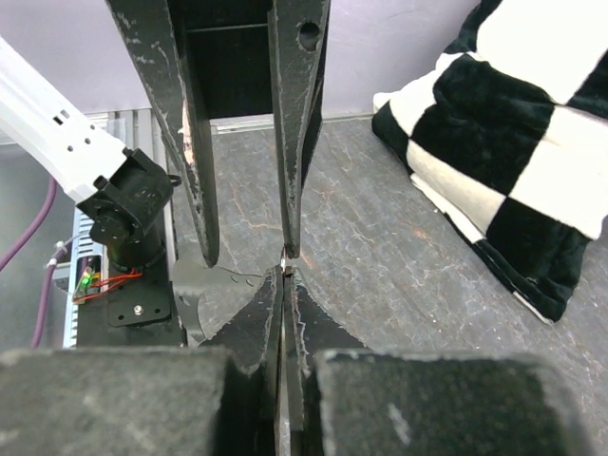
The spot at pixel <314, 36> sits one hundred forty-one millimetres from the camera.
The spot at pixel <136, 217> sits three hundred ninety-seven millimetres from the camera.
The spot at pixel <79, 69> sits six hundred twenty-eight millimetres from the camera.
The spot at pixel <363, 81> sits seven hundred seventy-nine millimetres from the camera.
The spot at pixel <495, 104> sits five hundred twelve millimetres from the camera.
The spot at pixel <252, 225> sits five hundred sixty-six millimetres from the camera.
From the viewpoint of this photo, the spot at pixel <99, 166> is three hundred eighty-four millimetres away.
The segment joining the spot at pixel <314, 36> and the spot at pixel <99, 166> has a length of three hundred fifteen millimetres.
